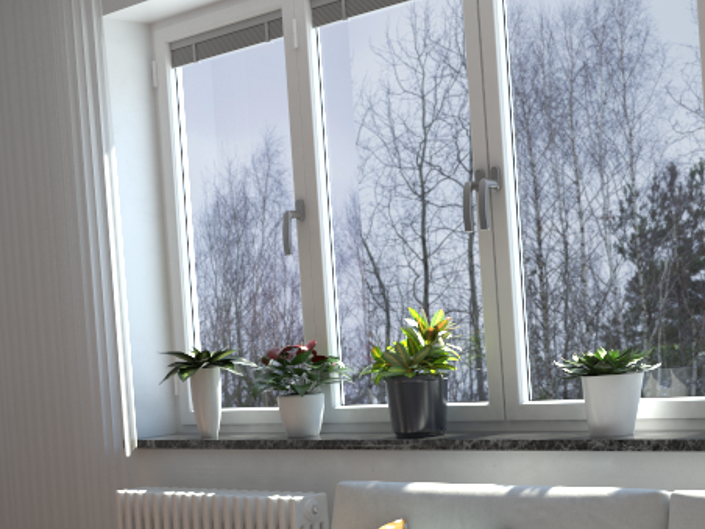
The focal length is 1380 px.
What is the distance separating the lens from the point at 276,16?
15.5 ft

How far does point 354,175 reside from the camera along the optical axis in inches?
178

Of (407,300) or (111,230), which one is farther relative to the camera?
(111,230)

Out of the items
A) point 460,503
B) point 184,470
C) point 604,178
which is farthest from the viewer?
point 184,470

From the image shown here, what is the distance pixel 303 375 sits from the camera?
4.39 meters

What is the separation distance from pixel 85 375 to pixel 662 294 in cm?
219

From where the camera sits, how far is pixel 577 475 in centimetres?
363

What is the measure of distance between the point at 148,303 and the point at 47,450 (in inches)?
26.7

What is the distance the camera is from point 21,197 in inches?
205

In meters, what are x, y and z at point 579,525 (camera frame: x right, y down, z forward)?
(0.53, 0.61, 3.20)

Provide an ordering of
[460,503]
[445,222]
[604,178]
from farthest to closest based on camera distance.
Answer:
[445,222] > [604,178] > [460,503]

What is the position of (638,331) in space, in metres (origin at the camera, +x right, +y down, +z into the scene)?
(0.79, 0.19, 3.80)

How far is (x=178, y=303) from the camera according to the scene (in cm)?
506

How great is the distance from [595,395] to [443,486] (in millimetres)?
463

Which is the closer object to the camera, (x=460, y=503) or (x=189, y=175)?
(x=460, y=503)

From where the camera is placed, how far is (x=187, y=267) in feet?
16.7

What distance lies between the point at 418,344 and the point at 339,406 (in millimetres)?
572

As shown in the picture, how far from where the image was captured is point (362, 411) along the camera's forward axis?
14.6 feet

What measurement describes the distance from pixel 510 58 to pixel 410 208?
0.57 meters

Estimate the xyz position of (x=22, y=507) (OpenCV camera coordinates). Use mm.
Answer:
(-1261, 929, 5236)

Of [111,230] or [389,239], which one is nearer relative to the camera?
[389,239]

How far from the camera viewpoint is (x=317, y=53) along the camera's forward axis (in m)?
4.63

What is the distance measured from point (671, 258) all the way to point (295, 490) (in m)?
1.41
